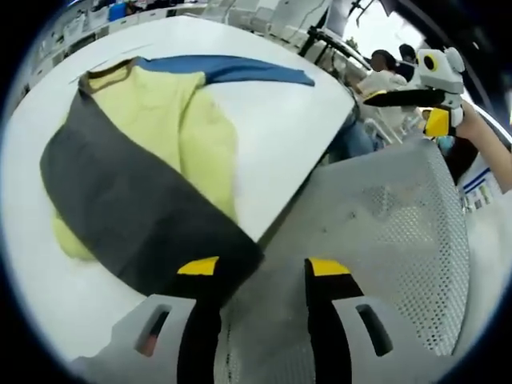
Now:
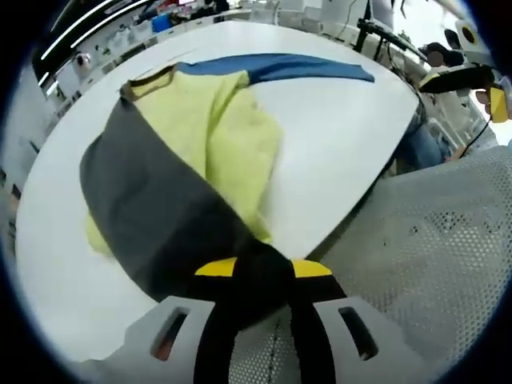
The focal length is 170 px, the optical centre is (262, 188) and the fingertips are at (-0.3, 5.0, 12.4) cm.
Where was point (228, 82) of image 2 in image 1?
[188, 81]
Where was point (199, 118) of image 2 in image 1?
[163, 116]
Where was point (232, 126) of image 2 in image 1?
[194, 124]
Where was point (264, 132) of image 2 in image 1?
[223, 130]
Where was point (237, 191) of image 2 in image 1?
[205, 185]
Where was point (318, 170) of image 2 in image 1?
[268, 162]
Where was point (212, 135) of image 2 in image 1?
[178, 134]
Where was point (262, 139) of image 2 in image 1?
[222, 136]
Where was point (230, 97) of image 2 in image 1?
[191, 97]
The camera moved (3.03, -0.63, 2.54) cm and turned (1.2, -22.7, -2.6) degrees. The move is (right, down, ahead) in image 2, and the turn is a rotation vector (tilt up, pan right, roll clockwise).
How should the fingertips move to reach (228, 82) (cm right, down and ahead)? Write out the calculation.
In image 1: (188, 81)
Lens distortion: too large to triangulate
Estimated depth ≈ 20.0 cm
Right of the camera ≈ -4.8 cm
Down from the camera ≈ -14.7 cm
Offset = (right, down, depth) - fingertips = (-4.8, -14.7, 20.0) - (-0.3, 5.0, 12.4) = (-4.5, -19.7, 7.6) cm
Between the fingers? no
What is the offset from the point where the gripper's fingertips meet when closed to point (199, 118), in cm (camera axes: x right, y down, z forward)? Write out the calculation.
In image 1: (163, 116)
Lens distortion: too large to triangulate
Estimated depth ≈ 16.6 cm
Right of the camera ≈ -6.9 cm
Down from the camera ≈ -7.7 cm
Offset = (right, down, depth) - fingertips = (-6.9, -7.7, 16.6) - (-0.3, 5.0, 12.4) = (-6.6, -12.7, 4.2) cm
Between the fingers? no
